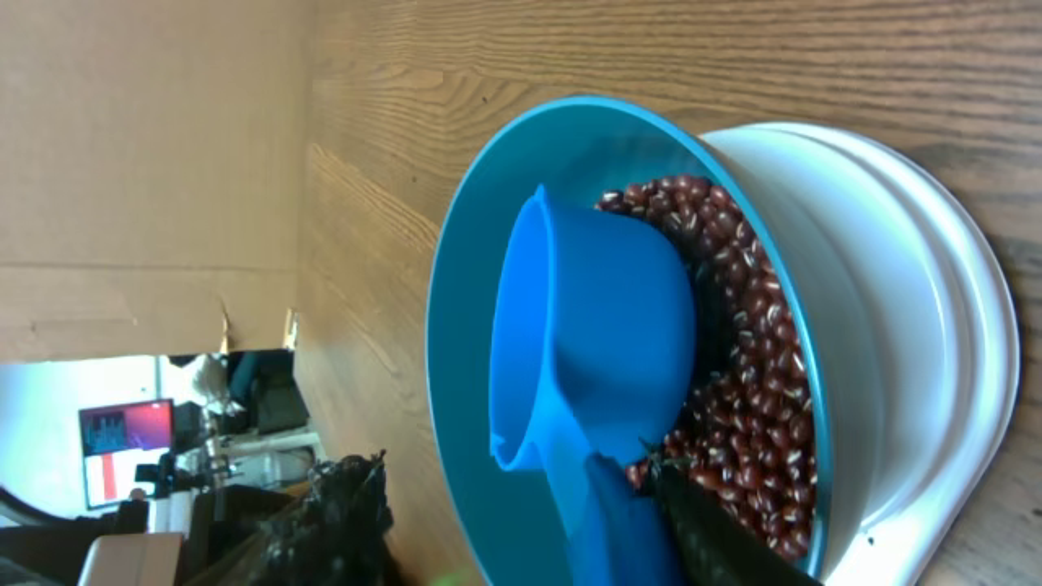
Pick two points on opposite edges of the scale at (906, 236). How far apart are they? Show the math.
Actual size: about 12.3 cm
Opposite edges: (830, 129), (944, 533)
Apparent size = sqrt((944 - 830)^2 + (533 - 129)^2) = 420 px
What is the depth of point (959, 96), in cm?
15.6
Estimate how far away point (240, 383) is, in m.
4.059
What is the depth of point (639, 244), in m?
0.158
